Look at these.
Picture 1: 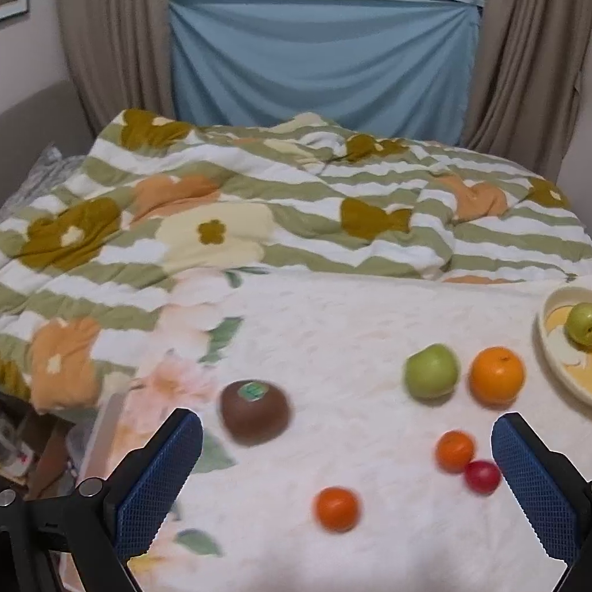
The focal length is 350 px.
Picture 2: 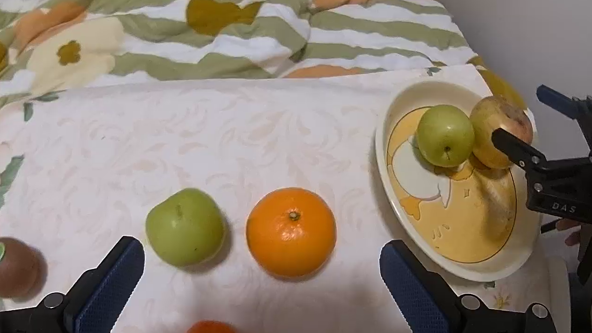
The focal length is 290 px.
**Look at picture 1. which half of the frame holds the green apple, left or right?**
Right

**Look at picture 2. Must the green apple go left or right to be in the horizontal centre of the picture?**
Right

